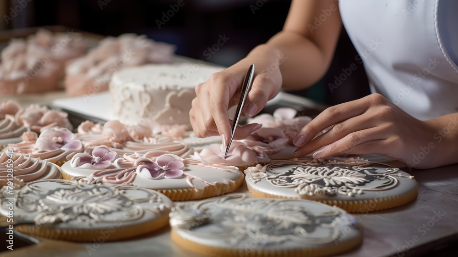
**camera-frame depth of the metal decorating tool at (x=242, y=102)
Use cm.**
The depth is 94.6cm.

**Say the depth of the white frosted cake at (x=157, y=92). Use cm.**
Roughly 115.5cm.

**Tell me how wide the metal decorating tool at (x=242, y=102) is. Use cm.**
It measures about 0.7cm.

